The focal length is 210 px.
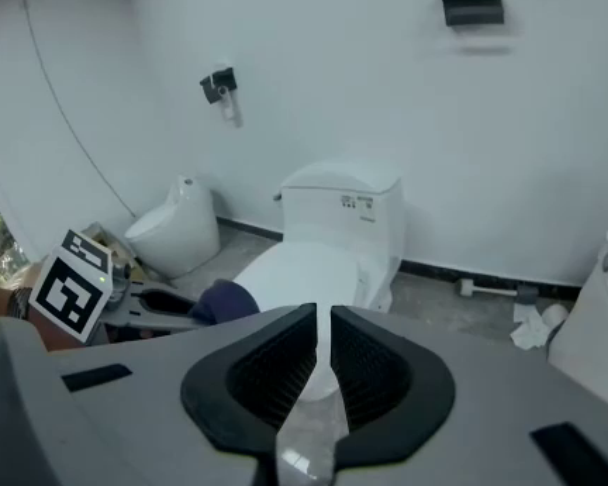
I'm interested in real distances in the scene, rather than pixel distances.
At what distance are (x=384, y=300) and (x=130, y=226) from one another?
193.8 centimetres

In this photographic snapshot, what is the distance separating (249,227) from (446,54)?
5.109 feet

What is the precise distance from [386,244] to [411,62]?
21.87 inches

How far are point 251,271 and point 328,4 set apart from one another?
2.957 ft

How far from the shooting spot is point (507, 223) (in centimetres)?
56.6

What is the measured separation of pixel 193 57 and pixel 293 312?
1.477 m

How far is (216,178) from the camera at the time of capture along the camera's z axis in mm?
1483

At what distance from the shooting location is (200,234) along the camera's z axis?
139.0 centimetres

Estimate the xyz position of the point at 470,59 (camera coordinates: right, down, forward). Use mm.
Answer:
(459, -488, 339)

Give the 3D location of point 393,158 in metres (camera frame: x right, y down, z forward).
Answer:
(0.324, -0.300, 0.680)

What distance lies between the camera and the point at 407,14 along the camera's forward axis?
0.343 metres

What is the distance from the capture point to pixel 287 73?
2.242 ft

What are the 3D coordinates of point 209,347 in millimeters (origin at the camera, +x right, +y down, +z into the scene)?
(-35, 39, 74)

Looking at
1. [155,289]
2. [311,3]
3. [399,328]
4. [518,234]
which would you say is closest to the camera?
[399,328]

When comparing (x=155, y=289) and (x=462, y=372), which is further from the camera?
(x=155, y=289)

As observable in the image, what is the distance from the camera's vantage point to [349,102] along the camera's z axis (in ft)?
2.072

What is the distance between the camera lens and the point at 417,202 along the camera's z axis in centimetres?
73.5

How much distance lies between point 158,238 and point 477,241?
167.0cm

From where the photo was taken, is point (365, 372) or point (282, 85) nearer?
point (365, 372)

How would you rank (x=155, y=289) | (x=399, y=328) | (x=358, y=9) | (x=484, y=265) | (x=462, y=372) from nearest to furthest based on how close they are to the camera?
(x=462, y=372) → (x=399, y=328) → (x=155, y=289) → (x=358, y=9) → (x=484, y=265)

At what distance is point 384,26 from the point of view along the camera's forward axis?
39.9 cm

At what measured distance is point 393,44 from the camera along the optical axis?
42.6 cm

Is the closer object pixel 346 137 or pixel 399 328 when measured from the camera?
pixel 399 328
